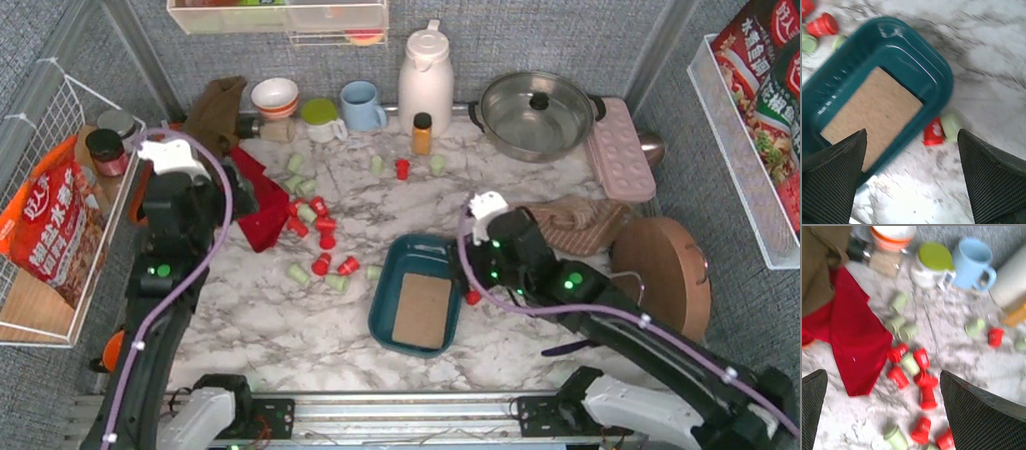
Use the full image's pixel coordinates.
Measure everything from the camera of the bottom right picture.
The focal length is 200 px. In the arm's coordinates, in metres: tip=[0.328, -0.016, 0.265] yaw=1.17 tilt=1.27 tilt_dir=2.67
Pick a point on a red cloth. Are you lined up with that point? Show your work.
Red cloth: pixel (854, 339)
Spot straight below the gripper: (852, 408)
Offset right in the image ≈ -0.005 m
Offset up in the image ≈ 0.133 m
Image right, in the arm's axes = (cos(yaw), sin(yaw)) = (cos(1.17), sin(1.17)) = (0.390, 0.921)
Image up, in the arm's axes = (-sin(yaw), cos(yaw)) = (-0.921, 0.390)
Move = offset right × image right + offset up × image up = -0.005 × (0.390, 0.921) + 0.133 × (-0.921, 0.390) = (-0.124, 0.047) m
Goal = tip + move = (0.328, -0.016) + (-0.124, 0.047) = (0.204, 0.031) m
Length of the move = √((-0.124)² + 0.047²) = 0.133 m
Lined up (within 0.02 m)? 0.133 ≥ 0.02, so no
